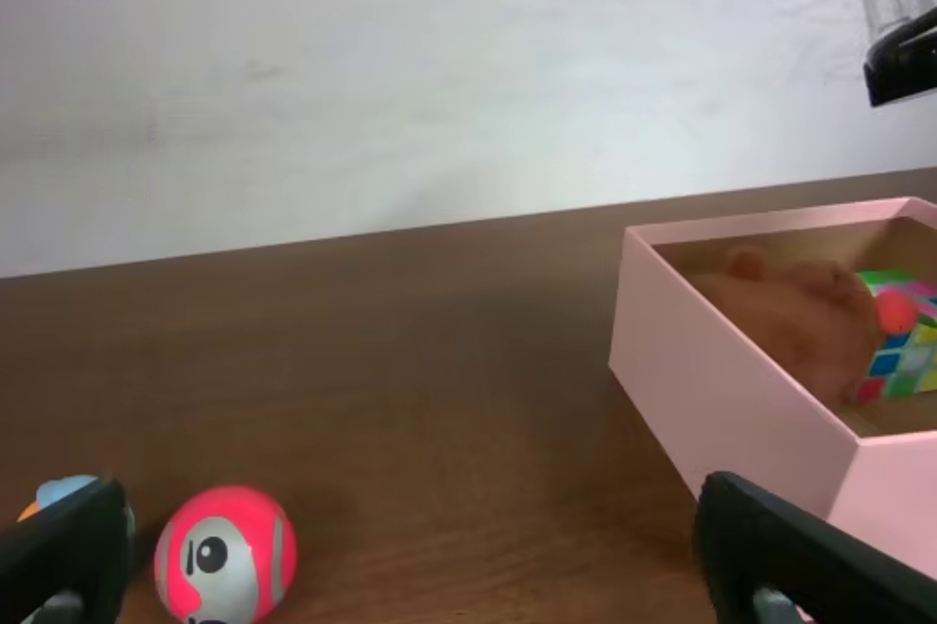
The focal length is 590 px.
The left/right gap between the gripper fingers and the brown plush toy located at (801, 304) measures 20 centimeters to the right.
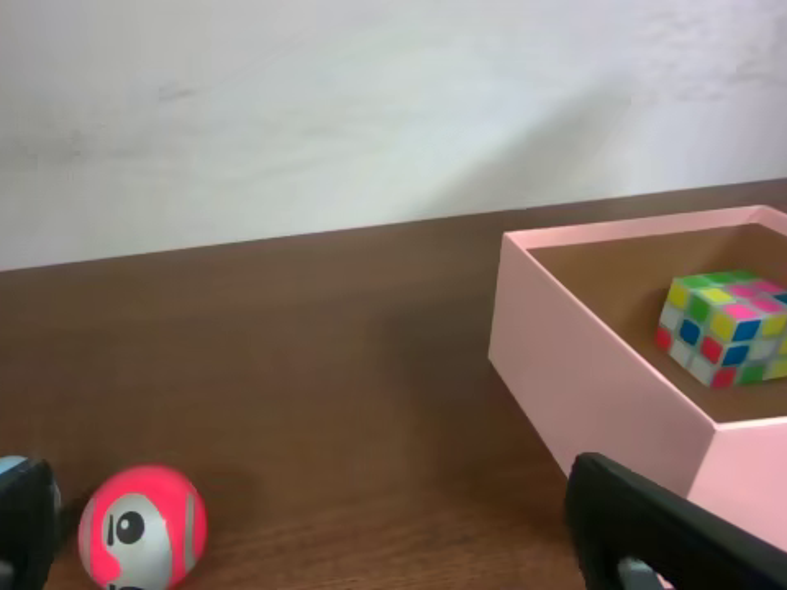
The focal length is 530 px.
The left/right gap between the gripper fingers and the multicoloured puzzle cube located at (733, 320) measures 25 centimeters to the right.
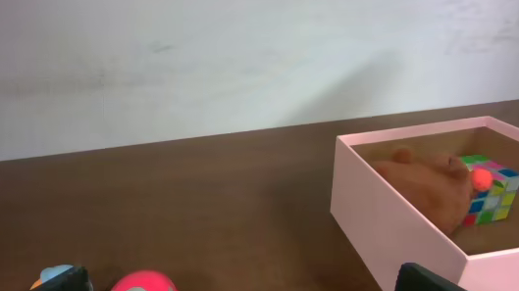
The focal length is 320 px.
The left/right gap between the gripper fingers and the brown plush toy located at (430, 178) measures 17 centimeters to the right.
